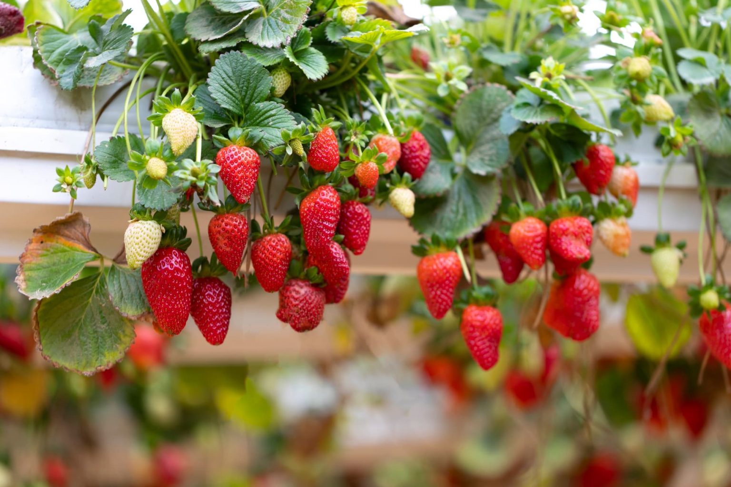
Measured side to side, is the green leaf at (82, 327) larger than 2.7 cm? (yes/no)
Yes
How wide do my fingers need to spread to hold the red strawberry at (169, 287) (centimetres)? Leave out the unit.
2.6
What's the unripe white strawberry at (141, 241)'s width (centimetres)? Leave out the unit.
1.9
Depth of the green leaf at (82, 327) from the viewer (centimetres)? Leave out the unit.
57.7
